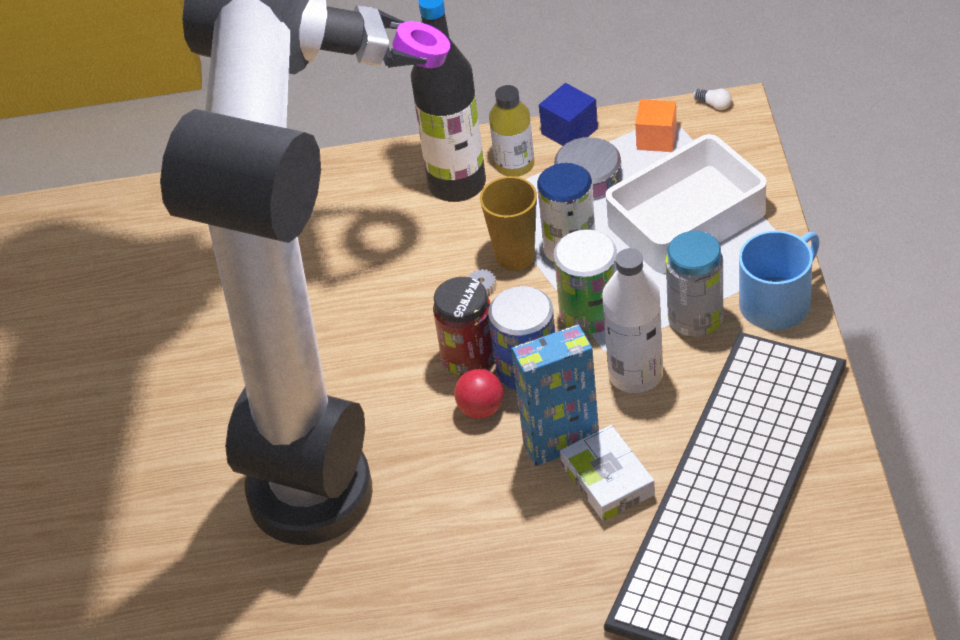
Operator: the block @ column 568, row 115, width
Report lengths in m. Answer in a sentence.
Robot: The breadth of the block @ column 568, row 115 is about 0.08 m.
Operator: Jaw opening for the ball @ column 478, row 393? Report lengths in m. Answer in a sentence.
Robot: The ball @ column 478, row 393 measures 0.05 m across.
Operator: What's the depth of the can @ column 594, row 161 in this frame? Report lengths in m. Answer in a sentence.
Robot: From the lens, the can @ column 594, row 161 is about 2.58 m away.
